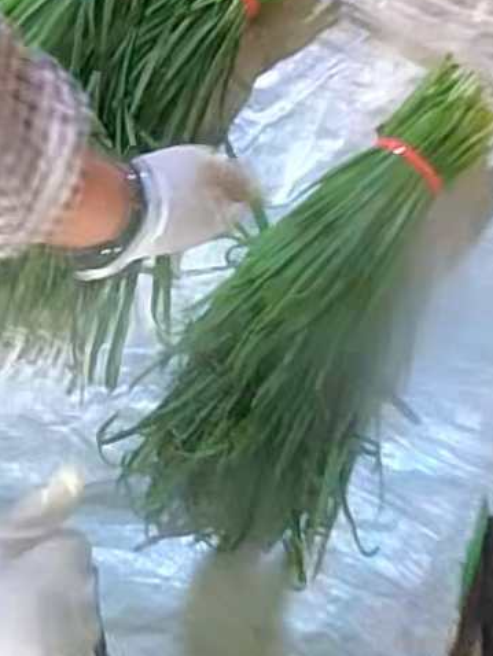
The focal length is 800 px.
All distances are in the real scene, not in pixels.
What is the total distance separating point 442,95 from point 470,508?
380 millimetres

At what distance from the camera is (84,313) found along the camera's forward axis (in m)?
0.788

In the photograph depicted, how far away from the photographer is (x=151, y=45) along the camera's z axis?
2.595 feet

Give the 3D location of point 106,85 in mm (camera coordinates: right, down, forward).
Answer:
(-135, -233, 777)

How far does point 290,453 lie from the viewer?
2.264ft

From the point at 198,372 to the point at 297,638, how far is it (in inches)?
9.61

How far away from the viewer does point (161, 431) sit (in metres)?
0.720

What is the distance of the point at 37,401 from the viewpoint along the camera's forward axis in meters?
0.759

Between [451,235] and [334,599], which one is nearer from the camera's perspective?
[334,599]

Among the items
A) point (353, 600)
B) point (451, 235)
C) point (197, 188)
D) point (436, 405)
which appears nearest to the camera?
point (197, 188)

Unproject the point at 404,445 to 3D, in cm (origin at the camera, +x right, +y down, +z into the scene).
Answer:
(14.6, 10.9, 74.4)

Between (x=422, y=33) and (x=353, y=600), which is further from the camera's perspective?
(x=422, y=33)

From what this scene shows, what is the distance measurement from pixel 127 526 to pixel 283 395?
0.193 metres

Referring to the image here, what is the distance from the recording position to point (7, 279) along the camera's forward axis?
77.9 cm

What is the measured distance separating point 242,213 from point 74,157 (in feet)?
1.434

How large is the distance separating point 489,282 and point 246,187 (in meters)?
0.338

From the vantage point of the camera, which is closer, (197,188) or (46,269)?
(197,188)

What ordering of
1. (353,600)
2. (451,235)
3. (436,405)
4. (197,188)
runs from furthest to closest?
(451,235), (436,405), (353,600), (197,188)

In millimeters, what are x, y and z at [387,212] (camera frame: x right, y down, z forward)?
(131, -107, 744)

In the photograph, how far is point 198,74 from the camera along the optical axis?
0.804 meters

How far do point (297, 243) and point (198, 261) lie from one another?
0.399 ft

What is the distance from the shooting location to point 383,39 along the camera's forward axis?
34.46 inches

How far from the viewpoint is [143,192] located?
1.573ft
